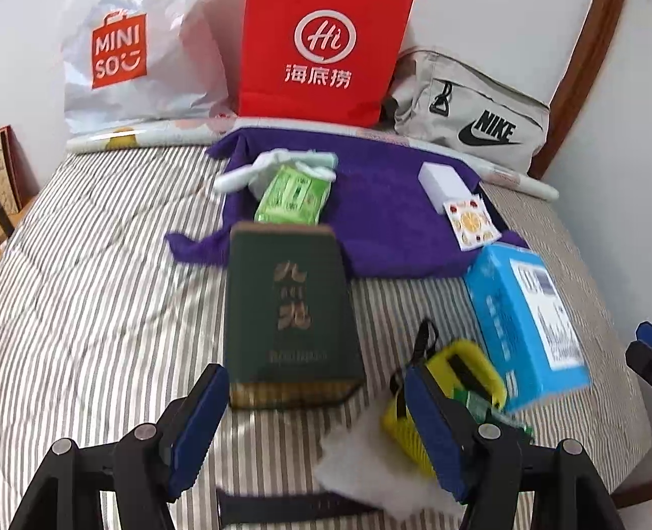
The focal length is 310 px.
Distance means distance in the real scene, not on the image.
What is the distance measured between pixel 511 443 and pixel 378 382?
16.8cm

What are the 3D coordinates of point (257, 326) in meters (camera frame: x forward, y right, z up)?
(0.166, -0.038, -0.034)

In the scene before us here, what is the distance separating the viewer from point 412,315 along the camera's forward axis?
274mm

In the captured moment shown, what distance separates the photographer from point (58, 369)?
0.17 m

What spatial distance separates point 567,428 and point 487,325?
160 mm

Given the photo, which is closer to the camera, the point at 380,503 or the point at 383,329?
the point at 380,503

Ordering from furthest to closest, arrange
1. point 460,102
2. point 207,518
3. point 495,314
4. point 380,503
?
point 460,102, point 495,314, point 380,503, point 207,518

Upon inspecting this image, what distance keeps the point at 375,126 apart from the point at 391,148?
0.16 meters

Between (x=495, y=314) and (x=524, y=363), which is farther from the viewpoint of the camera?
(x=495, y=314)

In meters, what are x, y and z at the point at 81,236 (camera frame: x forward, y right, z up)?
(0.251, -0.255, 0.035)

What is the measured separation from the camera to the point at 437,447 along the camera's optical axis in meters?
0.08

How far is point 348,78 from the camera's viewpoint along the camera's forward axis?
406mm

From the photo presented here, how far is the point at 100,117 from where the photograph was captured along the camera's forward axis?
315 millimetres

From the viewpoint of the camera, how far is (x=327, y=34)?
34.6 cm

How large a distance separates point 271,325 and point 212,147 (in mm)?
279

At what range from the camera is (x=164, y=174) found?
33.2 centimetres

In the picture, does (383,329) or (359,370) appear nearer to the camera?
(359,370)

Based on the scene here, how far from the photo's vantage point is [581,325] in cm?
32.6

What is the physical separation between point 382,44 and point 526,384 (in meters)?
0.46

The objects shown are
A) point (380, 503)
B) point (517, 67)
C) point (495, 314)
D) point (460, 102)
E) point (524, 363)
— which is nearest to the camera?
point (380, 503)

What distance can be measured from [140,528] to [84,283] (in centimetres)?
26.2

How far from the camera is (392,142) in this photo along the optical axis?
41.2cm

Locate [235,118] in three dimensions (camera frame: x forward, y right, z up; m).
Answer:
(0.373, -0.119, 0.200)
